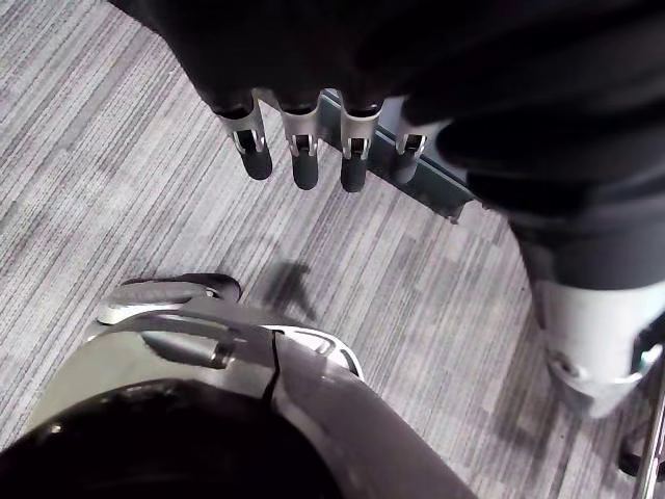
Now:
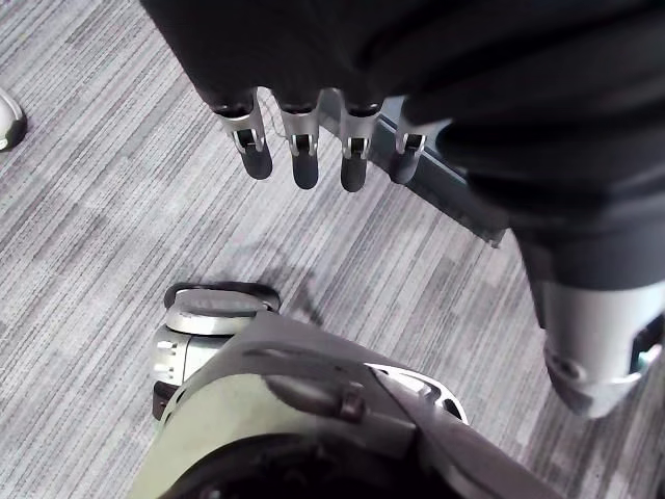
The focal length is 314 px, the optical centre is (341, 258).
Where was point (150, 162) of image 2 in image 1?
[91, 153]
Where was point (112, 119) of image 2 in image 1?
[47, 110]
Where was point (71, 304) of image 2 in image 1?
[17, 306]
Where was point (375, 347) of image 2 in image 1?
[339, 328]
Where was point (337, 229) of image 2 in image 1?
[296, 212]
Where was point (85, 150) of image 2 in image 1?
[20, 144]
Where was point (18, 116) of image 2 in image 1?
out of view
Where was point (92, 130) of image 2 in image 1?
[26, 123]
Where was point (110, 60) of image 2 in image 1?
[41, 48]
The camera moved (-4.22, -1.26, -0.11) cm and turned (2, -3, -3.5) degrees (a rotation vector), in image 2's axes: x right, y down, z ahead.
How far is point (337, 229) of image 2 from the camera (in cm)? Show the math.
Match in image 1: (296, 212)
Lens distortion: small
Corrected for the turn = (296, 212) rotated by (-2, 3, 3.5) degrees = (315, 221)
Parallax in x = 315 - 337 = -22 px
Pixels from centre = 315 - 341 = -26 px
Depth = (focal length * move right - pixels from centre * move ahead) / parallax = (314 * (-4.22) - (-26) * (-0.11)) / (-22) = (-1325.08 - 2.86) / (-22) = -1327.94 / (-22) = 60.4 cm
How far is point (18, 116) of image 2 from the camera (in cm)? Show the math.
Match in image 1: out of view, so can't triangulate
Estimated depth ~ 50.3 cm
